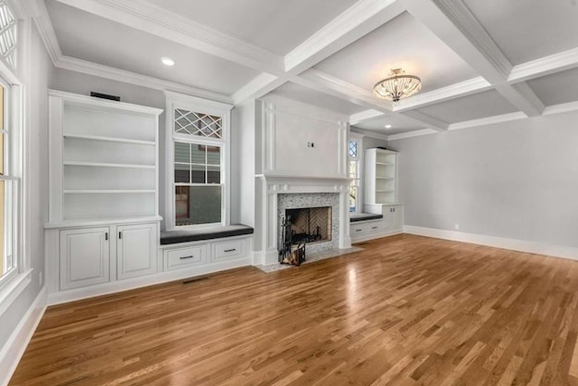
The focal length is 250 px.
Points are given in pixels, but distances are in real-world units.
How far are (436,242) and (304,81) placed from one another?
187 inches

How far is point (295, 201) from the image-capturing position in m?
4.60

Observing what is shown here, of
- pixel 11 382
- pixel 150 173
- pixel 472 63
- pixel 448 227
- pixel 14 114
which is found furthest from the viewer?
pixel 448 227

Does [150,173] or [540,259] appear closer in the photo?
[150,173]

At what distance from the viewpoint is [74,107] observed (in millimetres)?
3025

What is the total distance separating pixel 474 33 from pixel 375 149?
418 centimetres

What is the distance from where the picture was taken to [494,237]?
5.45m

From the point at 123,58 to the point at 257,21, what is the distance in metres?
1.77

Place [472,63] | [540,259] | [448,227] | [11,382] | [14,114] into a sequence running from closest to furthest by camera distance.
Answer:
[11,382] < [14,114] < [472,63] < [540,259] < [448,227]

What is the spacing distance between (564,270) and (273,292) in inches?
180

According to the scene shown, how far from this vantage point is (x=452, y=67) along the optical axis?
10.6 ft

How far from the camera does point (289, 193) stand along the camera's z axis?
14.5 feet

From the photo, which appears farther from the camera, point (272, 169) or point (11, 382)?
point (272, 169)

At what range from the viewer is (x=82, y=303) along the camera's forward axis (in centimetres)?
274

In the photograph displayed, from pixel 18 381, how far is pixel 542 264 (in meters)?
6.60

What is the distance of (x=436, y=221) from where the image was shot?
6370 millimetres

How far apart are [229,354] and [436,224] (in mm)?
6139

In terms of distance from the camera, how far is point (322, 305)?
8.87 ft

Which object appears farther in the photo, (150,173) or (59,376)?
(150,173)

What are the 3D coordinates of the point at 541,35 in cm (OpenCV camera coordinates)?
(258, -161, 255)

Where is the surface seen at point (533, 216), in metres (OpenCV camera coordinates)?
(4.87, 0.46, 4.99)

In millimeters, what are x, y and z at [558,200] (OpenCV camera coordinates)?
(5072, 139, 4708)

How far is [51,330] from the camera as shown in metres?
2.22
